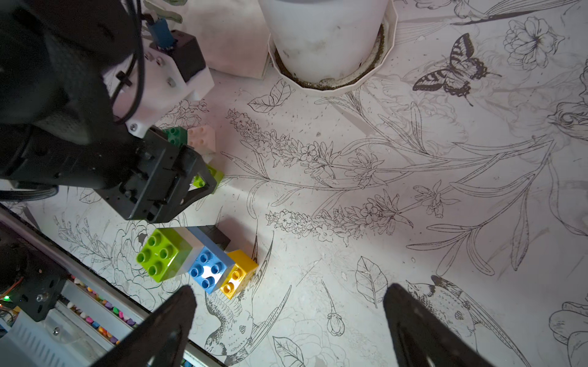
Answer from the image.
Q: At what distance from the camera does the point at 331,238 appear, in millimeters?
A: 247 millimeters, roughly.
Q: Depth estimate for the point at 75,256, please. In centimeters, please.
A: Its depth is about 32 centimeters.
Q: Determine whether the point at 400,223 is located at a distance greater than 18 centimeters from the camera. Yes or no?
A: yes
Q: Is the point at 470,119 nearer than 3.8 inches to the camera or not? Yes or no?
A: no
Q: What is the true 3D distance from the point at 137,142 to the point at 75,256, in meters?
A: My estimate is 0.28 meters.
